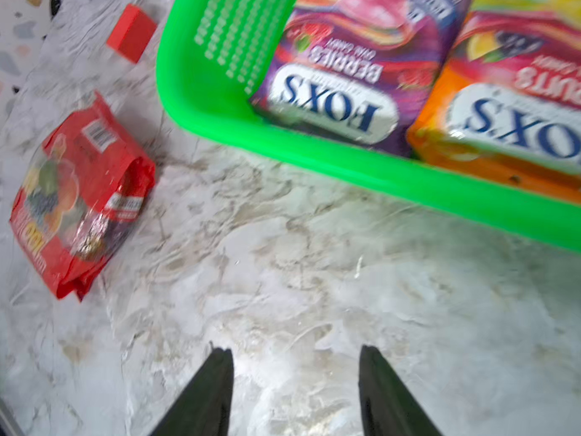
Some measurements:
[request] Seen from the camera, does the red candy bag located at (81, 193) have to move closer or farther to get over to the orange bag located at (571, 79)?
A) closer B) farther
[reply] A
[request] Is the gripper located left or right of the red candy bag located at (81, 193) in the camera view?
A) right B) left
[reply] A
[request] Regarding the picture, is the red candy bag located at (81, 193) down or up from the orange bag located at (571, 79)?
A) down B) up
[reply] A
